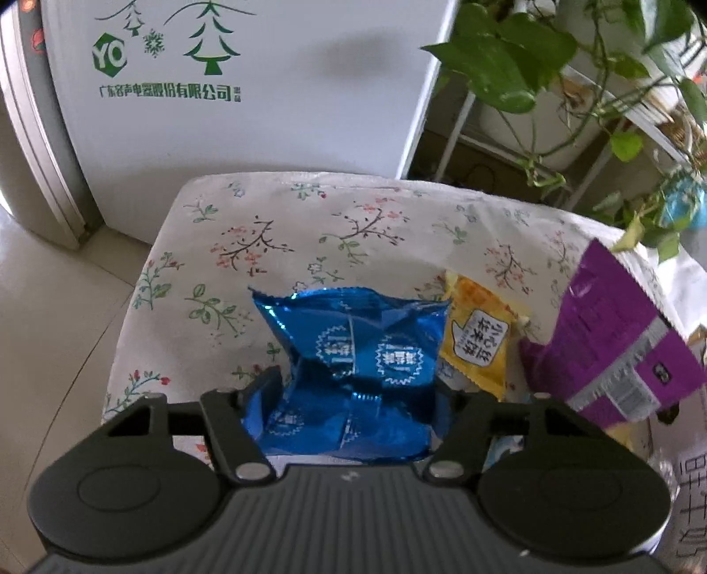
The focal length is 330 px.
Operator: Compute the depth of the blue foil snack packet at (354, 353) in camera coordinates. Roughly is fine.
Robot: 5 inches
Operator: How far is the surface at (453, 208) from where the picture was taken? Roughly is fine.
Robot: 11 inches
Operator: Find which of the surface at (209, 344) and the surface at (461, 139) lies farther from the camera.
Robot: the surface at (461, 139)
